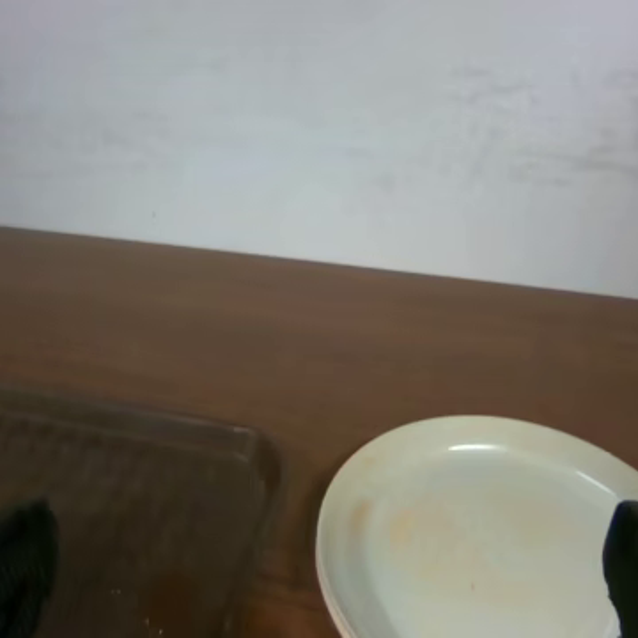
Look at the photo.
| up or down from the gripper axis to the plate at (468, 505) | Down. |
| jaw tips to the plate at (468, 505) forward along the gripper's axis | 17.9 cm. |
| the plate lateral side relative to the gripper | Right. |
